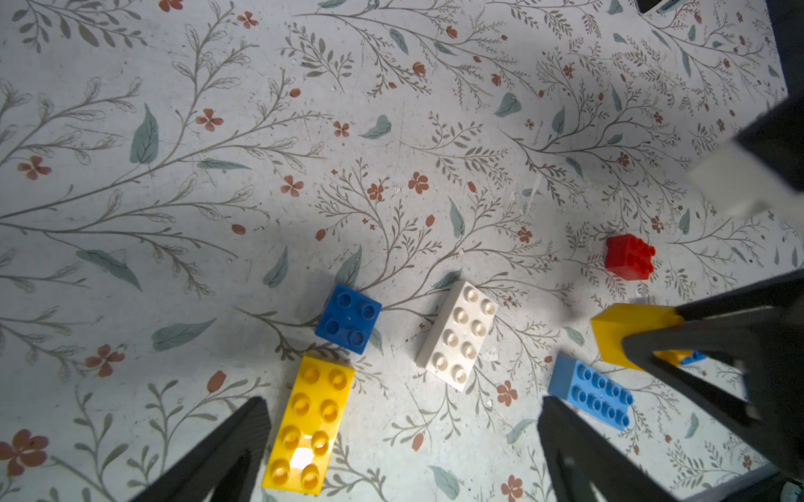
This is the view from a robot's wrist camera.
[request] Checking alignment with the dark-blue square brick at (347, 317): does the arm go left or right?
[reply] left
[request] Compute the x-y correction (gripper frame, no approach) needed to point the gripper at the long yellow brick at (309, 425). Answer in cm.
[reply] 5.2 left / 6.7 down
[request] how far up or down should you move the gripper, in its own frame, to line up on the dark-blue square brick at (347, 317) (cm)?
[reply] 2.4 down
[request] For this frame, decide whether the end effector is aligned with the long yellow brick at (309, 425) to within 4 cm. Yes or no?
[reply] no
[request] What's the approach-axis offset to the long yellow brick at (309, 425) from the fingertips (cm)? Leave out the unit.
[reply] 3.8
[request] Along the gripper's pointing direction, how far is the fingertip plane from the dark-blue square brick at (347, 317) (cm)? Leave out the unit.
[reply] 7.4
